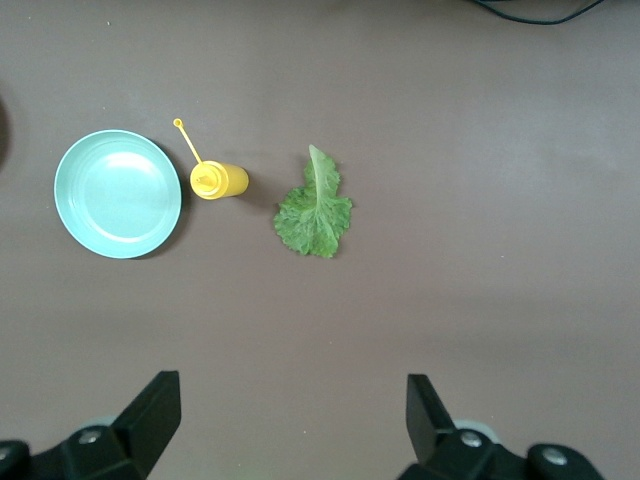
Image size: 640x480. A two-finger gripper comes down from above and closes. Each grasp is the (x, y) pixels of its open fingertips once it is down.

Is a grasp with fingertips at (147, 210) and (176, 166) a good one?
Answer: No

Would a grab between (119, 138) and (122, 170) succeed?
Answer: No

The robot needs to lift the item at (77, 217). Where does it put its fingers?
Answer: [[118, 126], [123, 182]]

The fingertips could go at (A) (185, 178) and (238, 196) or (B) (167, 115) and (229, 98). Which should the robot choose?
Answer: A

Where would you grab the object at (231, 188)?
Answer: [[181, 179], [241, 163]]

